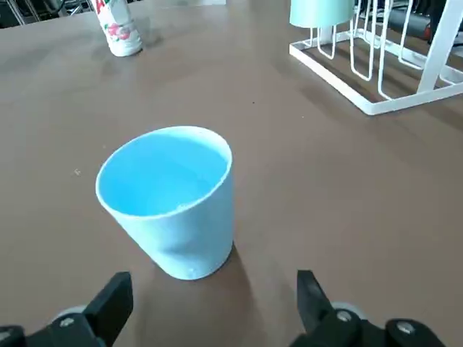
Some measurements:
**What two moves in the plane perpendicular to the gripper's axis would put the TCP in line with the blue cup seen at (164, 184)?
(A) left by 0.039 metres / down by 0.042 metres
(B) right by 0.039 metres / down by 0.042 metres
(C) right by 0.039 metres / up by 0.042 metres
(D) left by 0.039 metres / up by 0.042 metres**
D

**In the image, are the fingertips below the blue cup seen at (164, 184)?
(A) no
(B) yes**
B

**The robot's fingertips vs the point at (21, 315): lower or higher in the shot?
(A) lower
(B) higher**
B

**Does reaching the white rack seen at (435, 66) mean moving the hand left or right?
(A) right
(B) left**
A

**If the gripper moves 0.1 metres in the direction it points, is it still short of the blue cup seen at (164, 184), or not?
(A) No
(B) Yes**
A

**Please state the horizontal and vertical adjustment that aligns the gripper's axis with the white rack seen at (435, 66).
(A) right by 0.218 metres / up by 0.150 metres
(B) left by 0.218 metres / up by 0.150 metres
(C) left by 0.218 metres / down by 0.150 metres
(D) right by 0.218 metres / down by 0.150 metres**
A

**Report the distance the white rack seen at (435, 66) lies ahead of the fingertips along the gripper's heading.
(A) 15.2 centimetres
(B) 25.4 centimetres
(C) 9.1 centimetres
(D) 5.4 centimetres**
A

